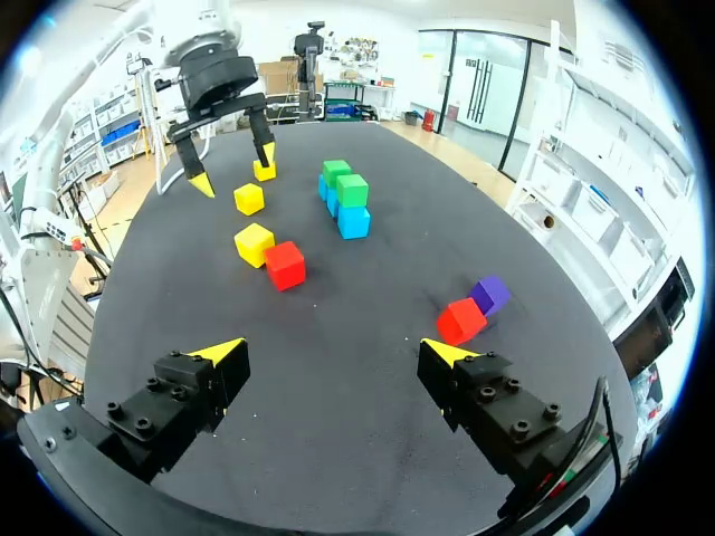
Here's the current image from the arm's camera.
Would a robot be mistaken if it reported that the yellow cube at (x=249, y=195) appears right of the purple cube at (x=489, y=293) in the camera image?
yes

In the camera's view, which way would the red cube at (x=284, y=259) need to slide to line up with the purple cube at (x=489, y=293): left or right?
right

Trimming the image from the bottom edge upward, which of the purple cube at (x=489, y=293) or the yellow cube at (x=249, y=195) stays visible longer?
the yellow cube

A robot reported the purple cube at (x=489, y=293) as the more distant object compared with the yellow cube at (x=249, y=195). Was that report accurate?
no

